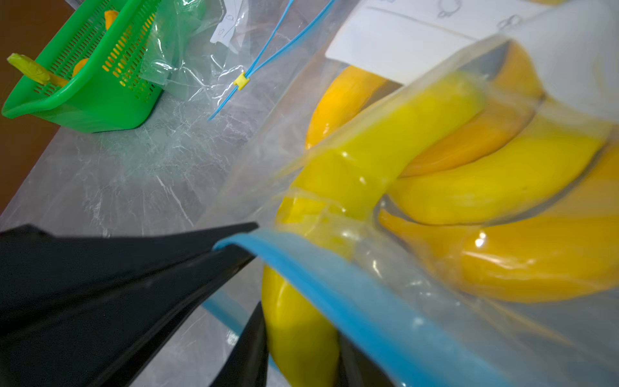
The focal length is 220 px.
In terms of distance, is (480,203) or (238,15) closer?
(480,203)

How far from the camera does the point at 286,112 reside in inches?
9.65

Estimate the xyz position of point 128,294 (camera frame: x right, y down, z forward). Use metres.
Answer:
(-0.048, 0.027, 0.060)

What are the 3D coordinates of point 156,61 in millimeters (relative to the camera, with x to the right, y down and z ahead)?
(-226, -183, 334)

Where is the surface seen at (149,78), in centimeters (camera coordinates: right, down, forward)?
(-23.7, -16.0, 33.5)

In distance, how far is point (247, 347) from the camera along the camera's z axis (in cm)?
6.8

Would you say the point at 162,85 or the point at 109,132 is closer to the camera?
the point at 162,85

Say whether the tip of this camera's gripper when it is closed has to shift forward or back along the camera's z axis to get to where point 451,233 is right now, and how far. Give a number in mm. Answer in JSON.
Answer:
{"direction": "forward", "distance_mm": 26}

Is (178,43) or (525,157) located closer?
(525,157)

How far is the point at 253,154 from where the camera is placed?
240 millimetres

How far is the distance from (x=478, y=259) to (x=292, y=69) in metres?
0.256

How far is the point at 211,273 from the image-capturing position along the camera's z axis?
76mm

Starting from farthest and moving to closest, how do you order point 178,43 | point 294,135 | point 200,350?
point 178,43
point 294,135
point 200,350

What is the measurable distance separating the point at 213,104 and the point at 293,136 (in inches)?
6.01

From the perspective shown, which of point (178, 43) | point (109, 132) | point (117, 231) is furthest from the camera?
point (109, 132)

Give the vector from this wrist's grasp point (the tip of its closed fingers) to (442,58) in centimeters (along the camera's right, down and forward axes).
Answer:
(7.4, -11.5, 2.0)

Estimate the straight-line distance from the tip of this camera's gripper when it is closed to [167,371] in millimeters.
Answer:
167

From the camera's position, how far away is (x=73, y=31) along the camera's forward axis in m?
0.430

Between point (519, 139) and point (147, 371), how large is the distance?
305mm

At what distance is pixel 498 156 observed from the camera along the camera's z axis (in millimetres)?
111

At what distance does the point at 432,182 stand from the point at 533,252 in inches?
1.98

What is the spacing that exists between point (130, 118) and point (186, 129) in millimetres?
113

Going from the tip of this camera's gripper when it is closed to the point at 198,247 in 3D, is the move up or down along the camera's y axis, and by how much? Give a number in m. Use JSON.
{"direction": "up", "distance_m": 0.032}

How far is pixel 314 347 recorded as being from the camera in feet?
0.247

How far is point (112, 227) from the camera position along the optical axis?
28.4cm

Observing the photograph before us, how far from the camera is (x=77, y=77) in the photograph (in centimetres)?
26.1

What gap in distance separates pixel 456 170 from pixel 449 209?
2.0cm
